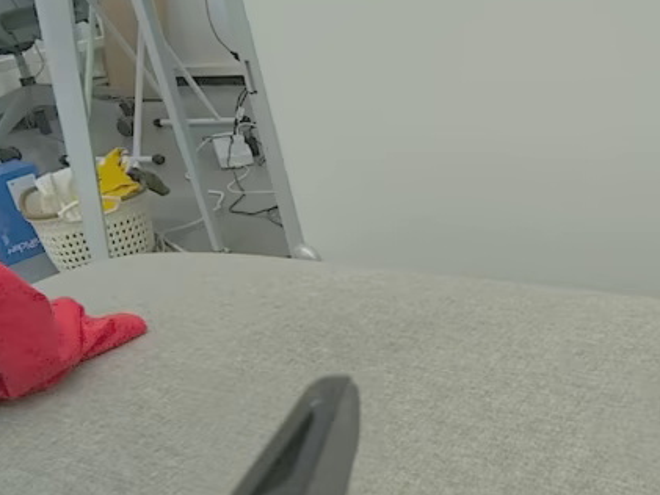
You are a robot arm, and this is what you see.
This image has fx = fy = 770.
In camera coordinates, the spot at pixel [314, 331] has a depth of 0.450 m.
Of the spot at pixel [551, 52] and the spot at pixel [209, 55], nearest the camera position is the spot at pixel [551, 52].
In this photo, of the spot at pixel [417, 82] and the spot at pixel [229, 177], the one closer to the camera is the spot at pixel [417, 82].
